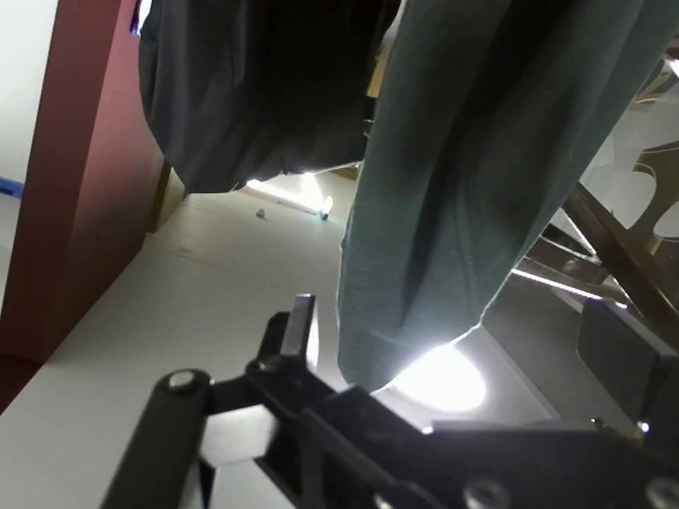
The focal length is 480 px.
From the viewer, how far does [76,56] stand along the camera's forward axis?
1.543 m

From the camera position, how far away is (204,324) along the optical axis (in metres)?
2.582

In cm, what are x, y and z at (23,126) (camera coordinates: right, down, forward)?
(-111.6, -45.2, 174.7)

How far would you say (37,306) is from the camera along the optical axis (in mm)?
1813

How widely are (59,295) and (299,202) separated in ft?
14.604

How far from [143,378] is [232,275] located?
137.9cm

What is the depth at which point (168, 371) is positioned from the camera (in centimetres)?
211.8

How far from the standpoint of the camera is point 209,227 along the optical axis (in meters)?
4.145

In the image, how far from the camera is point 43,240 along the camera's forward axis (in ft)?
5.672

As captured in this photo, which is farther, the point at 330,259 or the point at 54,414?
the point at 330,259

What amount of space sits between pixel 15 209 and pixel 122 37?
849mm

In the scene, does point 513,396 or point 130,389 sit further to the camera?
point 513,396

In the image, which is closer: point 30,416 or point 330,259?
point 30,416

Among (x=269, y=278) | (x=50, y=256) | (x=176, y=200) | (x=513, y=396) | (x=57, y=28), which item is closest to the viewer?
(x=57, y=28)

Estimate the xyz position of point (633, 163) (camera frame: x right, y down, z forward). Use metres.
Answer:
(1.763, -0.545, 2.852)

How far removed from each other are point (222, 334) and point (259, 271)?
1.064 metres

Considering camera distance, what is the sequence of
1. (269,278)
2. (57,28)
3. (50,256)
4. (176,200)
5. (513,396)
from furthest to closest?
1. (176,200)
2. (269,278)
3. (513,396)
4. (50,256)
5. (57,28)

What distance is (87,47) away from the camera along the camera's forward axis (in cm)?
154.0

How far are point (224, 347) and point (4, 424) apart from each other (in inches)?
39.60

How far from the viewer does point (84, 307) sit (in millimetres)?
2211

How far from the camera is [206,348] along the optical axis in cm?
237.5

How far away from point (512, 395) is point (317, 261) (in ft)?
6.981

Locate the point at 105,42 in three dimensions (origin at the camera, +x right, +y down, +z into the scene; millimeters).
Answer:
(-733, -668, 1543)
